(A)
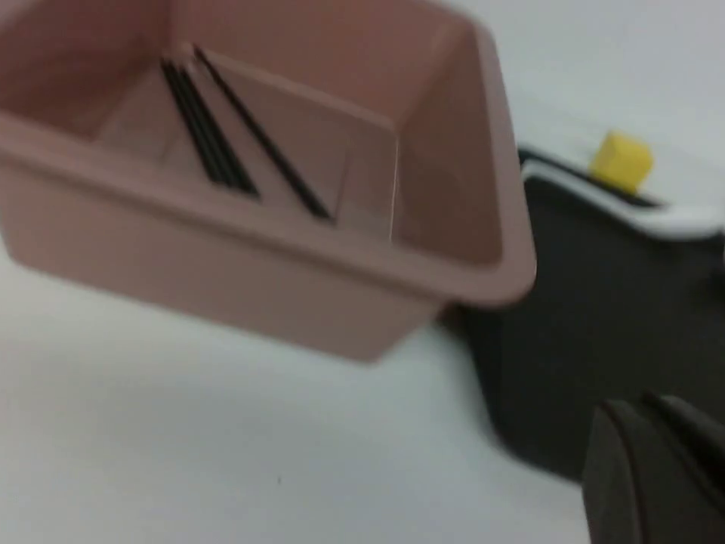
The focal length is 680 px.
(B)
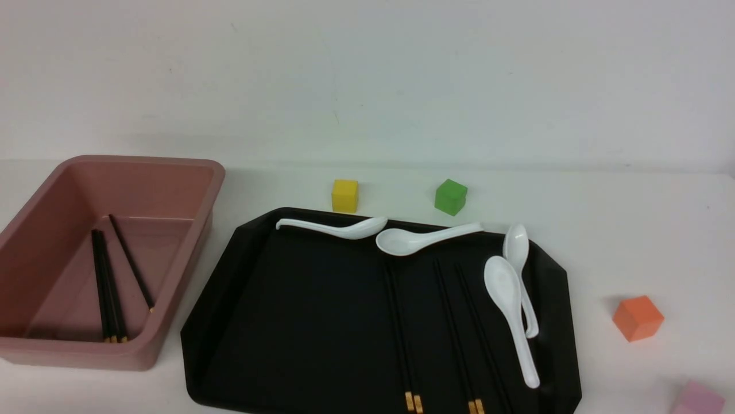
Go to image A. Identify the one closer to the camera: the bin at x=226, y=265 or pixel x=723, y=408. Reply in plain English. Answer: That's the bin at x=226, y=265.
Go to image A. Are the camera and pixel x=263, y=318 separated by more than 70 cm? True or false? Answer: False
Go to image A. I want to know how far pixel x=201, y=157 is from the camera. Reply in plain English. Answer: Roughly 39.2 cm.
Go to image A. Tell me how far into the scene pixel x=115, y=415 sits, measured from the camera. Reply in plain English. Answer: Close to 25.5 cm.
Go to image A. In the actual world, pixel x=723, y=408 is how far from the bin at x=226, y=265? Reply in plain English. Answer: The distance is about 29.6 cm.
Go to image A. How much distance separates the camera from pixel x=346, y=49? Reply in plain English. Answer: It's roughly 48.5 cm from the lens.
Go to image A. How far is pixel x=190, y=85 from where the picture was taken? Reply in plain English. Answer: About 44.5 cm from the camera.
